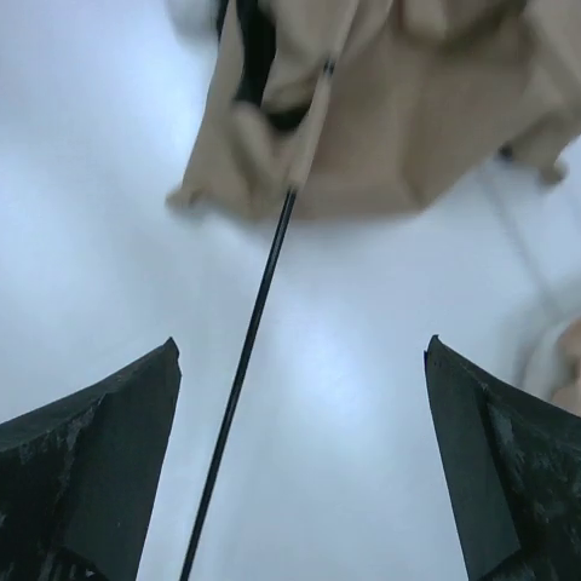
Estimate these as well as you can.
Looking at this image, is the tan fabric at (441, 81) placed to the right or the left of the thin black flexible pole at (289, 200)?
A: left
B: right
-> B: right
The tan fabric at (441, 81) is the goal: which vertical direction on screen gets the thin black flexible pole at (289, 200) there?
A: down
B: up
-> B: up
